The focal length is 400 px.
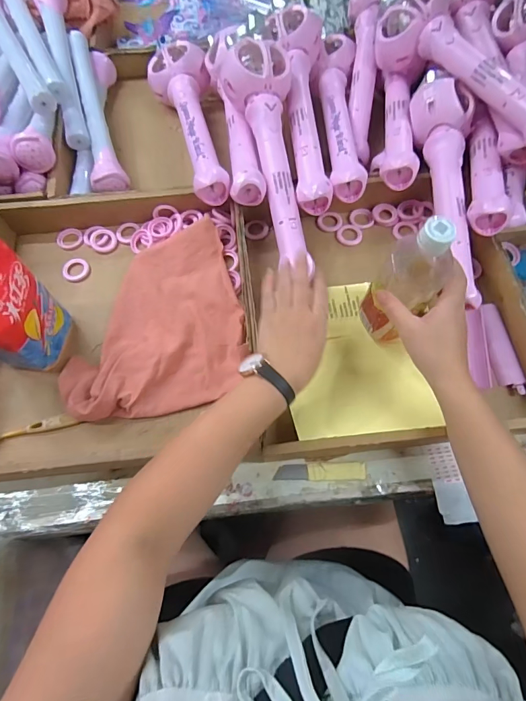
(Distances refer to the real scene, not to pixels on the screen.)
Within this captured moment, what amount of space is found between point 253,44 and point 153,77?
0.222 m

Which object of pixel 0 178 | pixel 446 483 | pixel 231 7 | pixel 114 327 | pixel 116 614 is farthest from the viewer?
pixel 231 7

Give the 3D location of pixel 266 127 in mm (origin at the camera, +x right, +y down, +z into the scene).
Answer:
(4, -304, 540)

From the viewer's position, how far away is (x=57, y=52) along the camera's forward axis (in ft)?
2.059

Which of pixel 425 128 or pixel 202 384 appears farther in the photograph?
pixel 425 128

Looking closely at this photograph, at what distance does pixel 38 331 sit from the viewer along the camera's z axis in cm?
45.7

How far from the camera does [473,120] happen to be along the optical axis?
57.6cm

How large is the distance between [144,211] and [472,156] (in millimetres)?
474

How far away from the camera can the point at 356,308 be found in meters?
0.534

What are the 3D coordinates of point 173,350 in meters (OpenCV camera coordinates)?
(-0.113, 0.000, 0.498)

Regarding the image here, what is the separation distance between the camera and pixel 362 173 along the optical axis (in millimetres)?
533

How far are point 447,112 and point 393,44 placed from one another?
0.144 meters

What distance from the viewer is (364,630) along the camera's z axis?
0.886 ft

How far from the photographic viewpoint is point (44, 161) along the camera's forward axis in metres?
0.568

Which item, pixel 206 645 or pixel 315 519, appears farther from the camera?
pixel 315 519

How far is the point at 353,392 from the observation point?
1.599 feet

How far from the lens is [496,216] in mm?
496

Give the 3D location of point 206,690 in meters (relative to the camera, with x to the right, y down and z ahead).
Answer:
(-0.032, 0.194, 0.226)

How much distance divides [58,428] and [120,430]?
0.234 feet

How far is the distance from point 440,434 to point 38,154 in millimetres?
640

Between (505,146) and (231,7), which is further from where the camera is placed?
(231,7)

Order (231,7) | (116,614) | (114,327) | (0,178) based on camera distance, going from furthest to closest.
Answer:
(231,7), (0,178), (114,327), (116,614)

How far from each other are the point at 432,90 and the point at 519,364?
1.268ft
